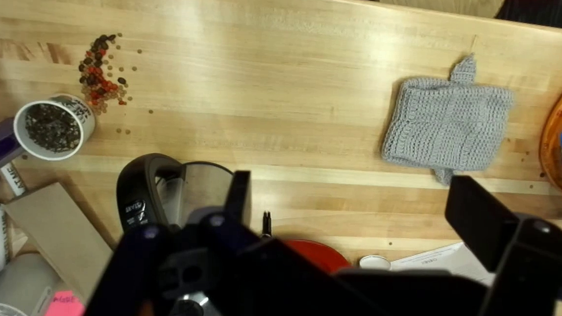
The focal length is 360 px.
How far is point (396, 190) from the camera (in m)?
0.64
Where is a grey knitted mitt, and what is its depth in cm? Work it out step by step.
Location: (452, 123)
Edge pixels: (429, 167), (474, 57)
Size in the image = √((474 - 429)² + (167 - 57)²) = 119 px
True size ≈ 18.6 cm
Distance from the camera = focal length × true size / size in the image = 360 × 18.6 / 119 = 56.3 cm
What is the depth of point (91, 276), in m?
0.58
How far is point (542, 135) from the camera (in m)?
0.64
